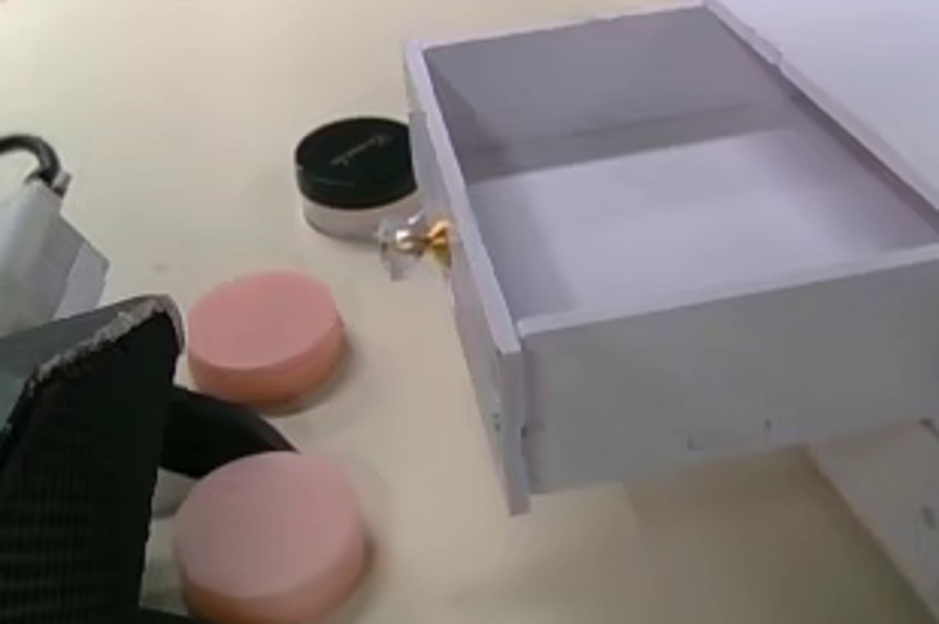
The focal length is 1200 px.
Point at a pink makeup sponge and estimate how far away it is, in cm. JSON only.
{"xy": [274, 549], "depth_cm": 31.0}
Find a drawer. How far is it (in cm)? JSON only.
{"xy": [758, 340], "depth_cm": 23.4}
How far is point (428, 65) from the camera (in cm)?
33.3
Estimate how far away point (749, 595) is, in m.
0.300
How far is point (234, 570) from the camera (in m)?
0.305
